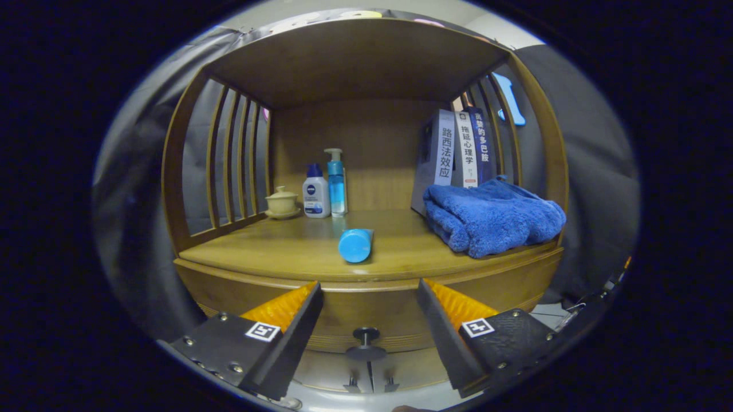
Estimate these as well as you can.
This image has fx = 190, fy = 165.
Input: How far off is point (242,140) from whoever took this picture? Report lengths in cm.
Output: 31 centimetres
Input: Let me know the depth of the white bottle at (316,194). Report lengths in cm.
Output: 41 centimetres
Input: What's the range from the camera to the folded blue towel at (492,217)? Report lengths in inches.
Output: 6 inches
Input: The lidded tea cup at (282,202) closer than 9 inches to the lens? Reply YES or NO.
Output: NO
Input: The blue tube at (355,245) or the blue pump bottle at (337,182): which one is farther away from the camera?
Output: the blue pump bottle
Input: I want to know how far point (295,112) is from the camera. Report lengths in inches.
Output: 18 inches
